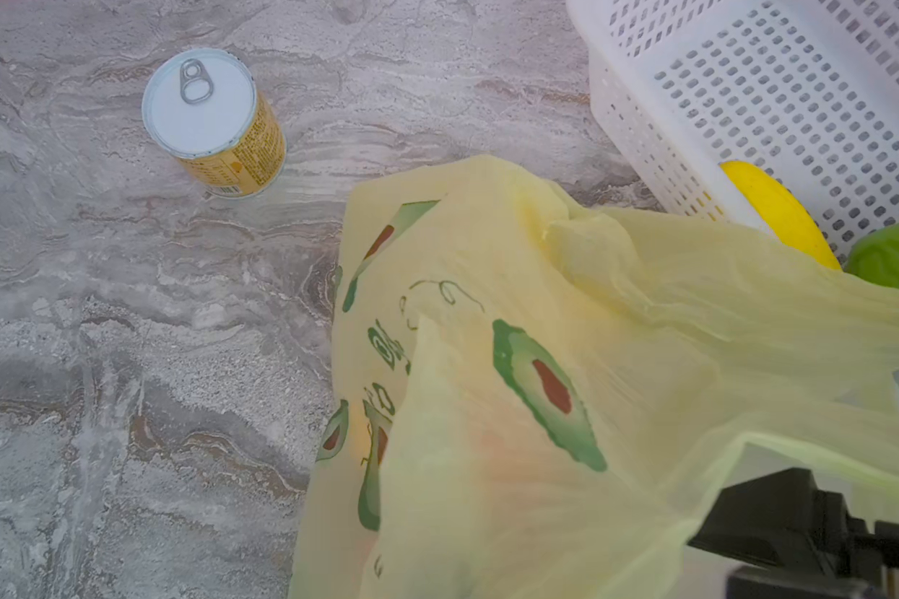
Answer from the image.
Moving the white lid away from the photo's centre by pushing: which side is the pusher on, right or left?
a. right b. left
a
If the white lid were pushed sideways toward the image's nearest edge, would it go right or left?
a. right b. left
b
